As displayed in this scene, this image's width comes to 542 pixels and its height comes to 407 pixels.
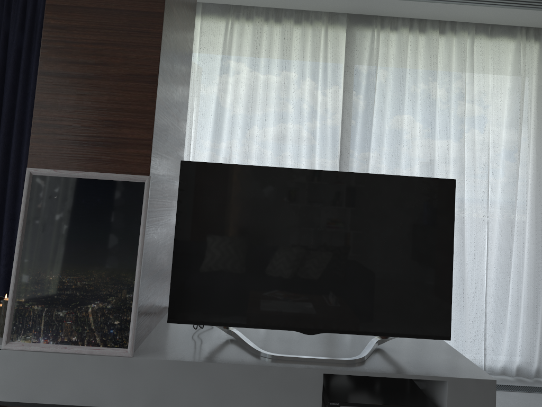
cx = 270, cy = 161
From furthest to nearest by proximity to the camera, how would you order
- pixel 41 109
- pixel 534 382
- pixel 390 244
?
pixel 534 382 > pixel 390 244 > pixel 41 109

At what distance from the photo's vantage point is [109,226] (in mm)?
1874

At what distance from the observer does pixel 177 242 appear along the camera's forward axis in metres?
2.04

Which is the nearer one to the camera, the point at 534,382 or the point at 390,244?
the point at 390,244

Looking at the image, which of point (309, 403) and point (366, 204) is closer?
point (309, 403)

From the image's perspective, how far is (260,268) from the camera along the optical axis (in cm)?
204

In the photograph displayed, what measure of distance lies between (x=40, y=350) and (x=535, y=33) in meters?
3.81

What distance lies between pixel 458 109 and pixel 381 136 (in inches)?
24.2

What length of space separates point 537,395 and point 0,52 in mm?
4335

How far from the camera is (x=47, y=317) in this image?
182cm

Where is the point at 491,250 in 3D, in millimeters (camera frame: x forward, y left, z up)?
(3404, -1609, -649)

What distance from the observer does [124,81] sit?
1.94m

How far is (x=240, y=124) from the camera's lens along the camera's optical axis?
11.5 feet

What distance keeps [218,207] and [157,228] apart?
32 cm

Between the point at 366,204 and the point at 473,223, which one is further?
the point at 473,223

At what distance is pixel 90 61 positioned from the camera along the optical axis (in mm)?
1947

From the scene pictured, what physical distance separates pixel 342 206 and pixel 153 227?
838 mm

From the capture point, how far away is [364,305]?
204 centimetres

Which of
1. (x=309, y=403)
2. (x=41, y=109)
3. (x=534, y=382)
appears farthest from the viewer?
(x=534, y=382)

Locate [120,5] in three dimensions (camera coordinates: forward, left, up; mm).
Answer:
(1972, 635, 660)

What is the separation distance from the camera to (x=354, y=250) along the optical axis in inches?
80.9

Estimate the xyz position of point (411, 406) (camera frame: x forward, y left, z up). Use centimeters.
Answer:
(181, -54, -95)

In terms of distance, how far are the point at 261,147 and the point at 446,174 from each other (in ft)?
4.50
